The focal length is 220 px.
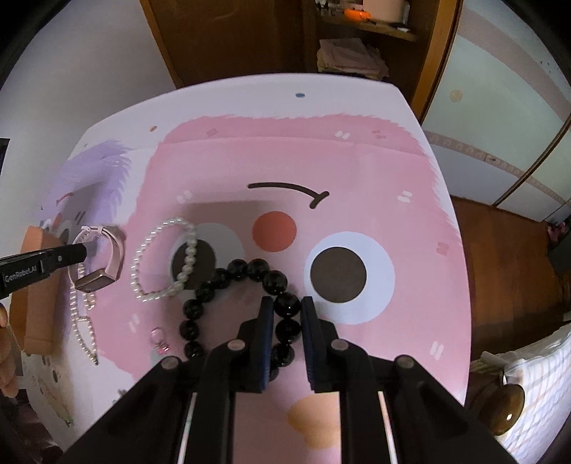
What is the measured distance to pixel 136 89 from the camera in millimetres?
732

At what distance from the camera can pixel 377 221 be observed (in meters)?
0.166

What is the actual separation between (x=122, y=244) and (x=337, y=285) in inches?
8.03

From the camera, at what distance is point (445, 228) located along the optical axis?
160mm

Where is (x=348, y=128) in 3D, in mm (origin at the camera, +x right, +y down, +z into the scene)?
(69, -129, 208)

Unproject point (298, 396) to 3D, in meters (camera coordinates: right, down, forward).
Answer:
(0.008, 0.103, 0.123)

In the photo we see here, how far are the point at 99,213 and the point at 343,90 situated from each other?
359mm

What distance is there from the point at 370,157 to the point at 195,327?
21.4 centimetres

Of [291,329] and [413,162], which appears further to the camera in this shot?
[413,162]

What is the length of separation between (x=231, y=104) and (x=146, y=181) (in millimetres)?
149

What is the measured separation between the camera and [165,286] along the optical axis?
157 millimetres

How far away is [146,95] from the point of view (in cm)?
82.7

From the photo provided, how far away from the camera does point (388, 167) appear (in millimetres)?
186

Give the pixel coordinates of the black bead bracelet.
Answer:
[235, 303]

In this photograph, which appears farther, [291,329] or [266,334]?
[291,329]

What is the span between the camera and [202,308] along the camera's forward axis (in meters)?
0.146

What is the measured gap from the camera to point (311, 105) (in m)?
0.228

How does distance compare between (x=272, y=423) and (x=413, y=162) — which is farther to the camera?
(x=413, y=162)
